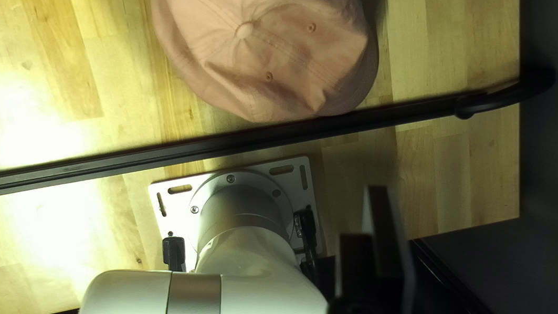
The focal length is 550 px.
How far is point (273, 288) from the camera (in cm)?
38.6
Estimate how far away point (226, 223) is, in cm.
49.0
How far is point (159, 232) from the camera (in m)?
0.67
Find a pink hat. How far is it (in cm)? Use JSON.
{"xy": [256, 12], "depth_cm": 44.2}
